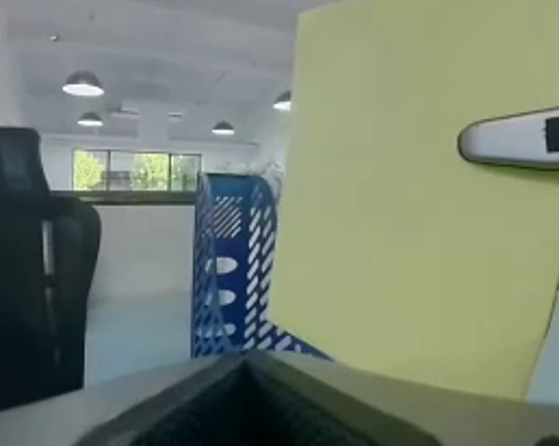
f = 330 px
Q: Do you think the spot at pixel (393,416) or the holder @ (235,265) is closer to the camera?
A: the spot at pixel (393,416)
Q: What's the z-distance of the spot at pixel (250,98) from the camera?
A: around 241.4 in
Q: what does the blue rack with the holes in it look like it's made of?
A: it looks like it's made of plastic.
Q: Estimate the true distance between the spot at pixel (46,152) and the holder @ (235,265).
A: around 243.0 in
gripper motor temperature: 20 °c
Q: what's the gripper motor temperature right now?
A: the gripper motor is at 20 °c.
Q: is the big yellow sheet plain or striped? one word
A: plain
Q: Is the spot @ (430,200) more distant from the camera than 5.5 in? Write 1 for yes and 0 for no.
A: 1
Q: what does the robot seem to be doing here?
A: it seems to be handling a yellow sheet near a blue rack, maybe to file it away.
